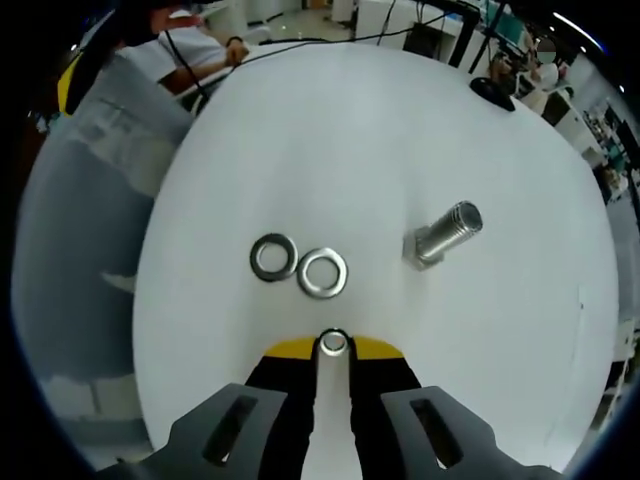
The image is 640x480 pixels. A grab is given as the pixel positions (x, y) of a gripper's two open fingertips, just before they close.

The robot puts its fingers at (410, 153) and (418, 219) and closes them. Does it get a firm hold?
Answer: No

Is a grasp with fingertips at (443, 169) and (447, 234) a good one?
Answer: No

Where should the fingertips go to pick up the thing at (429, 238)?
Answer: [[433, 192], [447, 284]]

